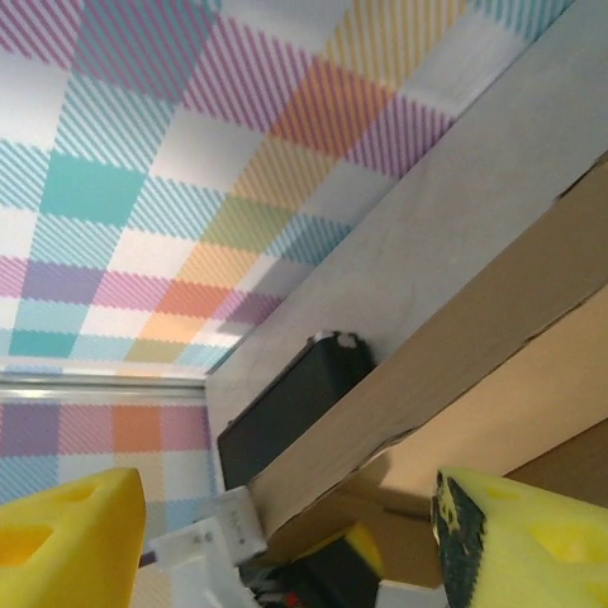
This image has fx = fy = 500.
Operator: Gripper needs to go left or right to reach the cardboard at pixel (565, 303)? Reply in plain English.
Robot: Relative to the gripper, the cardboard at pixel (565, 303) is on the right.
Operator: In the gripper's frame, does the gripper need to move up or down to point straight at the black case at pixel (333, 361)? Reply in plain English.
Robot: In the gripper frame, pointing straight at the black case at pixel (333, 361) requires the gripper to move down.
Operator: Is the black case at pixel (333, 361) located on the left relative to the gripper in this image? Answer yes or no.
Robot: no
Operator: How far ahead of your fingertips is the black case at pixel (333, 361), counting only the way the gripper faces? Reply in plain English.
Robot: Along where the gripper points, the separation between its tips and the black case at pixel (333, 361) is 36.9 centimeters.
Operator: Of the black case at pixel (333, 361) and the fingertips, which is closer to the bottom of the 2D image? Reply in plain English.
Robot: The fingertips are nearer the bottom of the 2D image than the black case at pixel (333, 361).
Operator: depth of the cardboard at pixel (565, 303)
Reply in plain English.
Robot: The z-distance from the camera to the cardboard at pixel (565, 303) is 16.9 centimeters.
